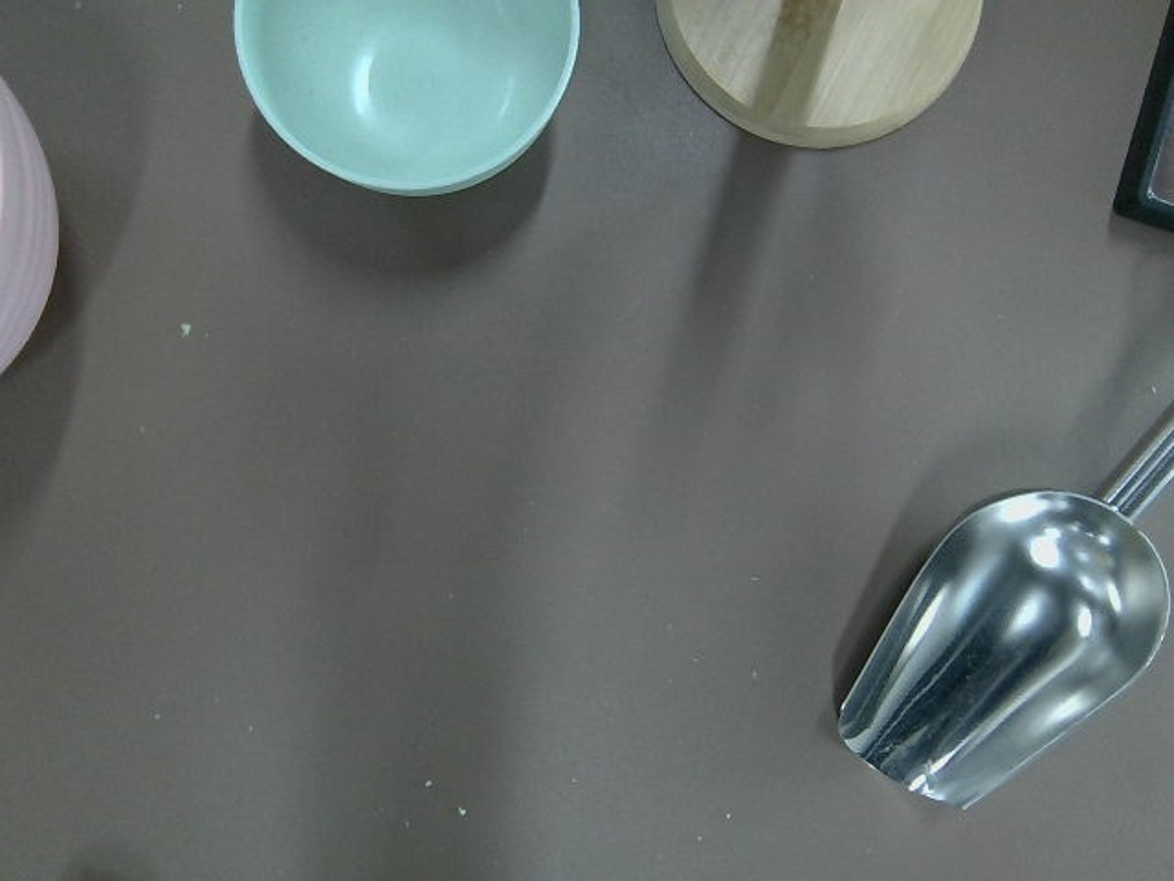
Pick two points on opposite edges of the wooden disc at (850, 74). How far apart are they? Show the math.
Real span ≈ 12.2 cm
Edges: (683, 74), (954, 74)
Span in pixels = 954 − 683 = 271 px
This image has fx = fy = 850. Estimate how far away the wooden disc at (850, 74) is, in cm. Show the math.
Depth = focal length × real span / span in pixels = 850 × 12.2 / 271 = 38.3 cm
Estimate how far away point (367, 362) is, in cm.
38.1
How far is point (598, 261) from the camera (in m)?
0.39
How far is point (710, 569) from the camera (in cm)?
38.1
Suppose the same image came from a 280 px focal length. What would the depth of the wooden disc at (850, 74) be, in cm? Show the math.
Depth = focal length × real span / span in pixels = 280 × 12.2 / 271 = 12.6 cm
